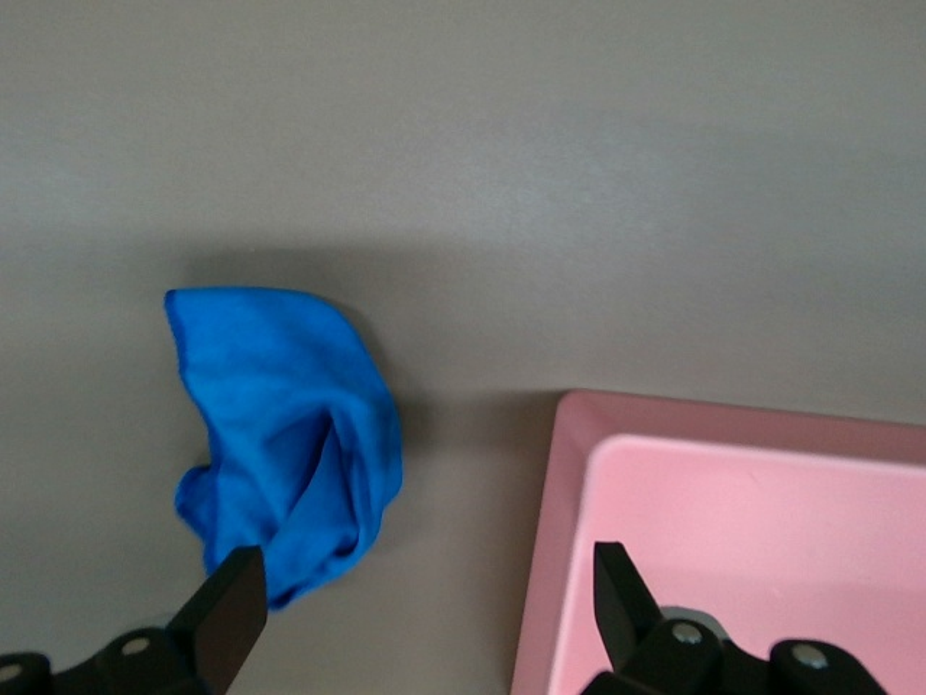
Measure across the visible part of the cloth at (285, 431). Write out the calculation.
Physical span ≈ 16.6 cm
Edge pixels: (278, 290), (294, 598)
Span in the image = sqrt((294 - 278)^2 + (598 - 290)^2) = 308 px
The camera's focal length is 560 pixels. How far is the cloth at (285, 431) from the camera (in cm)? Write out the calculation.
Depth = focal length * physical span / span in the image = 560 * 16.6 / 308 = 30.2 cm
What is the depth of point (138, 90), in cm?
27.9
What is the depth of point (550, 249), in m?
0.304
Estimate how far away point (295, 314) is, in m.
0.292
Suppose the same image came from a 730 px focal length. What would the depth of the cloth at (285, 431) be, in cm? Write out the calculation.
Depth = focal length * physical span / span in the image = 730 * 16.6 / 308 = 39.3 cm
